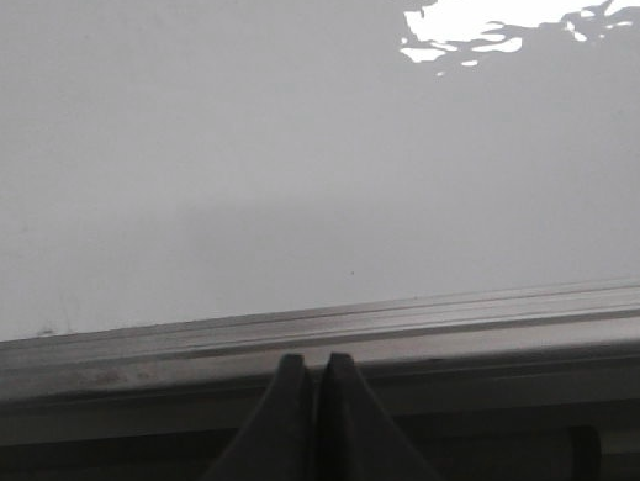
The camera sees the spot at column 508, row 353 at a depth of 0.171m.
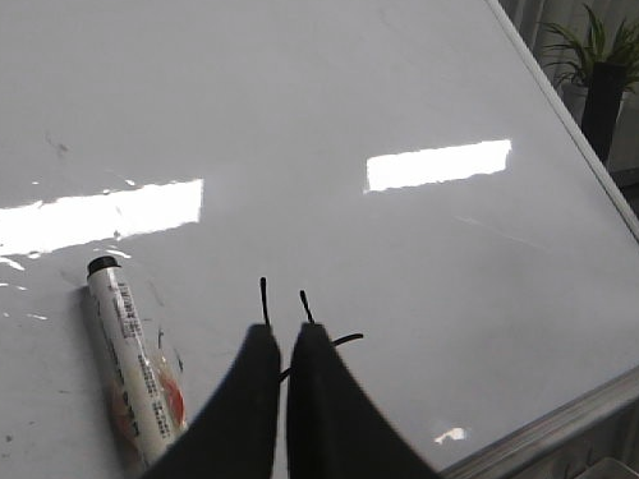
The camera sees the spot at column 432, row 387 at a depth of 0.379m.
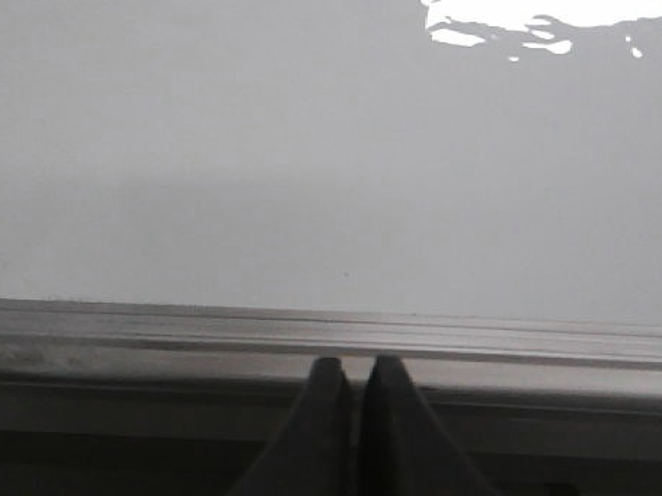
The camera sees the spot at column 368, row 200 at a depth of 0.190m.
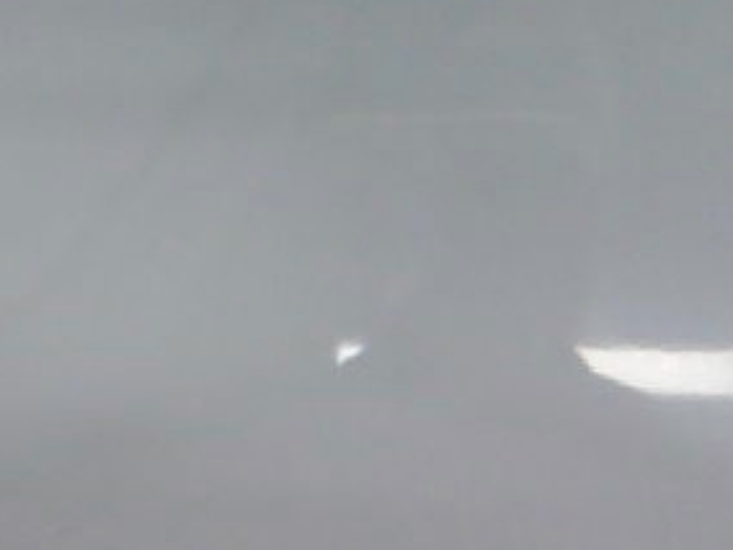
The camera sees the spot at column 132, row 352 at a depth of 0.168m.
